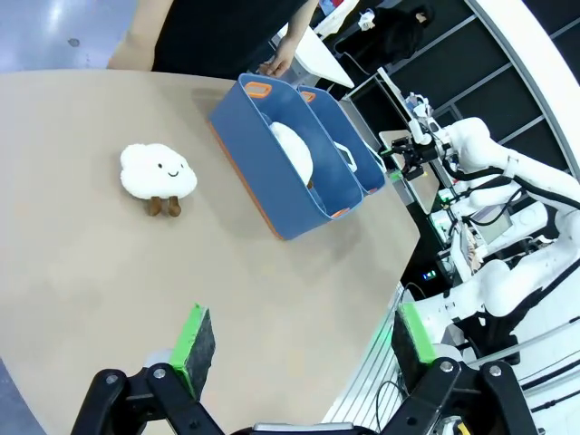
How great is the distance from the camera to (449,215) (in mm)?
2090

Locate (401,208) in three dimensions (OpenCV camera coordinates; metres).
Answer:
(0.393, -0.047, 1.106)

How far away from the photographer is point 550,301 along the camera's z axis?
9.535ft

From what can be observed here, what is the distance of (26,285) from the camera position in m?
0.22

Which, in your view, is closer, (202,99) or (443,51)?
(202,99)

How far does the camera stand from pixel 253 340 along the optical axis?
391mm

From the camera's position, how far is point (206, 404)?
301 millimetres

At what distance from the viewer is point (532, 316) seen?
3019 millimetres

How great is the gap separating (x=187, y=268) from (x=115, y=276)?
91mm

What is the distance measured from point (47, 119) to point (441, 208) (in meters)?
2.27

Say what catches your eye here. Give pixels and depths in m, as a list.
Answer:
- cloud soft toy [159,173]: 0.347 m

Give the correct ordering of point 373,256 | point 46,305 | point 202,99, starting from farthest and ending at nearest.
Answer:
point 373,256, point 202,99, point 46,305

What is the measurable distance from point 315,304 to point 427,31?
470.5cm

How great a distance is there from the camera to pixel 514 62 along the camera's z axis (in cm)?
316.2

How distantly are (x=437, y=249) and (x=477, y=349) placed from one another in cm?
90.0

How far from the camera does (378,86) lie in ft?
15.10

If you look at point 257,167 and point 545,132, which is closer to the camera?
point 257,167

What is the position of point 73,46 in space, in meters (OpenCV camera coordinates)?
(-1.088, -0.886, 1.232)
